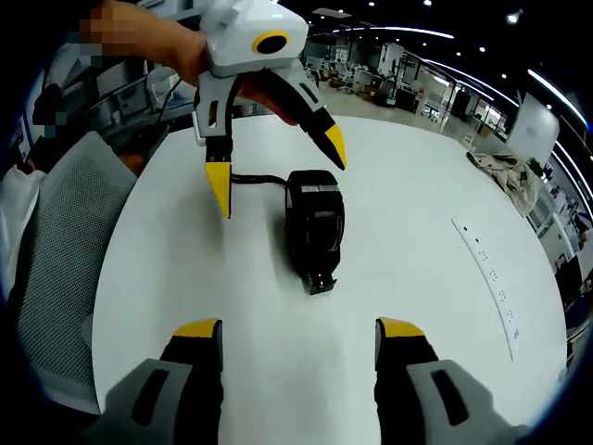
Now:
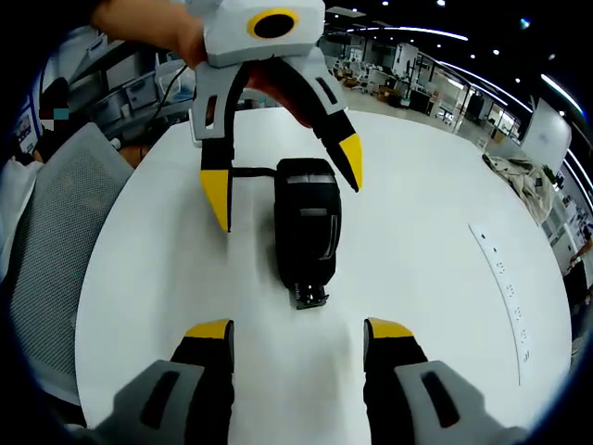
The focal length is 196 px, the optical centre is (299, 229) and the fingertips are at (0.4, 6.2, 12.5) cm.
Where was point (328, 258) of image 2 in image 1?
[335, 249]
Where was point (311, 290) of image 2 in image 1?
[320, 277]
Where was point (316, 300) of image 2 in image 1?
[326, 285]
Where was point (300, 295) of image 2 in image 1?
[313, 281]
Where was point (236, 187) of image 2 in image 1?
[240, 193]
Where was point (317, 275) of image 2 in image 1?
[325, 264]
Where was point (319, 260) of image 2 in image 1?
[327, 251]
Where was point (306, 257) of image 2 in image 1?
[317, 249]
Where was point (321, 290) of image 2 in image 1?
[329, 277]
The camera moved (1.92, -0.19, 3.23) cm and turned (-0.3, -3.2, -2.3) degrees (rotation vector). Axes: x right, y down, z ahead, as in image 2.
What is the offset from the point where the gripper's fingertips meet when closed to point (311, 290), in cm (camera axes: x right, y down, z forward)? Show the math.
In image 1: (320, 277)
Lens distortion: small
With the camera's turn undone = (320, 277) rotated by (0.3, 3.2, 2.3) degrees = (329, 277)
Parallax in x = 329 − 311 = 18 px
Pixels from centre = 329 − 299 = 30 px
Depth = (focal length × move right − pixels from centre × move ahead) / parallax = (196 × 1.92 − 30 × 3.23) / 18 = (376.32 − 96.9) / 18 = 279.42 / 18 = 15.5 cm
Right of the camera ≈ 0.9 cm
Down from the camera ≈ 5.0 cm
Offset = (right, down, depth) − fingertips = (0.9, 5.0, 15.5) − (0.4, 6.2, 12.5) = (0.5, -1.2, 3.0) cm
Is that point where the fingertips would close? no
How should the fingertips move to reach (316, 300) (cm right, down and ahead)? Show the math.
In image 1: (326, 285)
Lens distortion: small
With the camera's turn undone = (326, 285) rotated by (0.3, 3.2, 2.3) degrees = (335, 286)
Parallax in x = 335 − 316 = 19 px
Pixels from centre = 335 − 299 = 36 px
Depth = (focal length × move right − pixels from centre × move ahead) / parallax = (196 × 1.92 − 36 × 3.23) / 19 = (376.32 − 116.28) / 19 = 260.04 / 19 = 13.7 cm
Right of the camera ≈ 1.2 cm
Down from the camera ≈ 5.3 cm
Offset = (right, down, depth) − fingertips = (1.2, 5.3, 13.7) − (0.4, 6.2, 12.5) = (0.8, -0.9, 1.2) cm
Is that point where the fingertips would close? maybe
